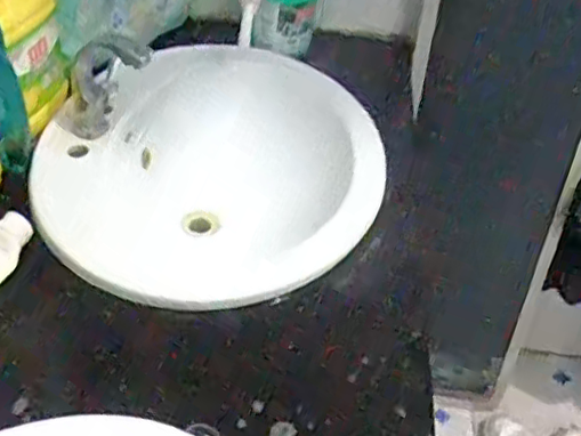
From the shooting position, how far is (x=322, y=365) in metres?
0.696

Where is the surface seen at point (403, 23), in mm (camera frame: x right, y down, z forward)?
(188, -325, 1178)

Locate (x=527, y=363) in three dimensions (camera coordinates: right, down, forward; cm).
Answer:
(55.1, 33.9, 163.4)

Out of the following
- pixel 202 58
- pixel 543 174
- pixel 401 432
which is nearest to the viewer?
pixel 401 432

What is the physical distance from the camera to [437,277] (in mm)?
1508

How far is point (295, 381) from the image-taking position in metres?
0.676

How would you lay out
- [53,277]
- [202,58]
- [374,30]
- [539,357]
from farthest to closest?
[539,357], [374,30], [202,58], [53,277]

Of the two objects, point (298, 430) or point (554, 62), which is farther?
point (554, 62)

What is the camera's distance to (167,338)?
71.2 cm

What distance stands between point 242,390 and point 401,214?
0.872 meters

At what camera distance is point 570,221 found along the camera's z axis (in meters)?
1.433

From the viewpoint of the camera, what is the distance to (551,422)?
1.680 m

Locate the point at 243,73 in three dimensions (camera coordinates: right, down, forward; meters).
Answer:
(-0.075, -0.229, 1.106)

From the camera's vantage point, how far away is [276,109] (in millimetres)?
1134

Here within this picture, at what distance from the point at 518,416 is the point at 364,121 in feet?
3.070

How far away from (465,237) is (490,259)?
9.5cm

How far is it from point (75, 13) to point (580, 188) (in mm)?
991

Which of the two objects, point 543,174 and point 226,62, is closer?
point 226,62

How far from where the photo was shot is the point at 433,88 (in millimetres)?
1226

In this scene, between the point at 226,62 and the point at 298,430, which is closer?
the point at 298,430

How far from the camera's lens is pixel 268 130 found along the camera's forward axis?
3.788 ft

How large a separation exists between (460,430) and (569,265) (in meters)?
0.434

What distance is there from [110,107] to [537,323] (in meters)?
1.083
